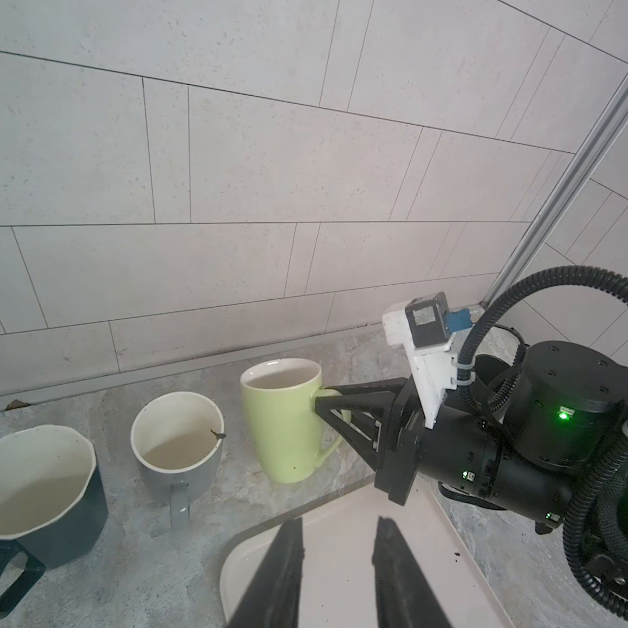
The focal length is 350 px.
Prompt: Suppose a half-photo thumbnail must exclude the grey mug near <178, 428>. Which half, left or right, should it show?
(A) left
(B) right
Response: (B) right

Prompt: On a centred gripper, which side is a bumper pad against the grey mug near <178, 428> least needed, right or left?
(A) right
(B) left
Response: (A) right

